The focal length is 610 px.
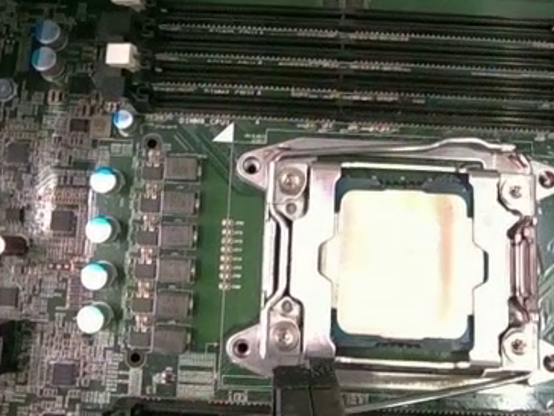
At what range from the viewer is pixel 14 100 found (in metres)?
0.191

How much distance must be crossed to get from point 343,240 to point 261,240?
0.025 m

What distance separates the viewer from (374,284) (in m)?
0.181

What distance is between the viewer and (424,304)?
0.181 metres

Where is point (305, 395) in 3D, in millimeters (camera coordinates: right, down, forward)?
(7, 43, 142)

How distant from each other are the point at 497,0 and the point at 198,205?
119mm

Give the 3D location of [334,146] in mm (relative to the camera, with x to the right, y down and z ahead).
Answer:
(18, -20, 190)

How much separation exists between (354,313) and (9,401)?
10.6cm

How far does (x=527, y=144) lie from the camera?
19.3 centimetres

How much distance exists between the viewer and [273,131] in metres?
0.192

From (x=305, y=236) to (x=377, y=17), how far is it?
7.4 centimetres

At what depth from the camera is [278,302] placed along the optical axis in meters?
0.184

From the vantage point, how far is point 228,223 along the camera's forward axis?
0.189m

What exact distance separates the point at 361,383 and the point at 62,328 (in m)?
0.092

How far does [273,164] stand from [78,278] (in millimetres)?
70

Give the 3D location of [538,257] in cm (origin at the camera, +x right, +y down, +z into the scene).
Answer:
(8.1, 1.5, 19.0)

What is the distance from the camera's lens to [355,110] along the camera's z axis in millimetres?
190

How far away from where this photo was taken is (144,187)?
0.189 m
